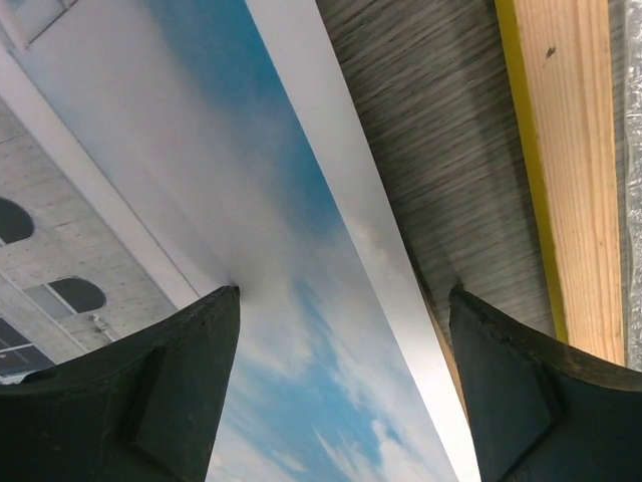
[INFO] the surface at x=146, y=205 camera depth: 0.136 metres
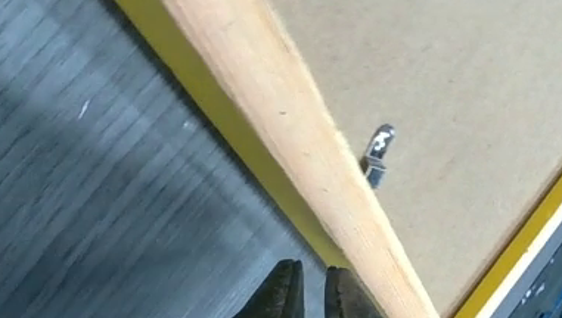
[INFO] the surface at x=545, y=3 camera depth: 0.188 metres
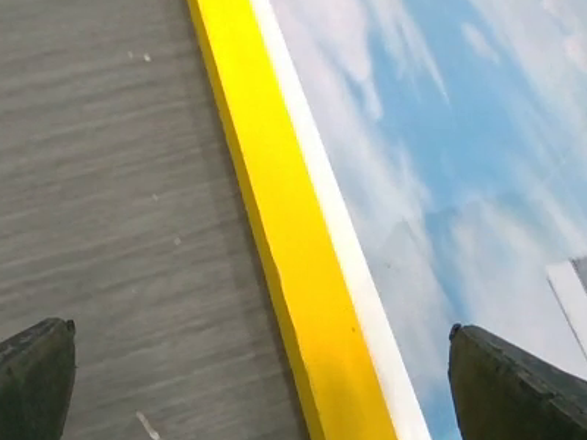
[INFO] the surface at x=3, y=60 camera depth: 0.248 metres
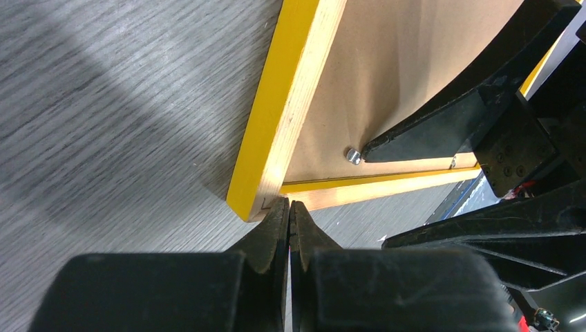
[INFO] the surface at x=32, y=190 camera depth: 0.093 metres
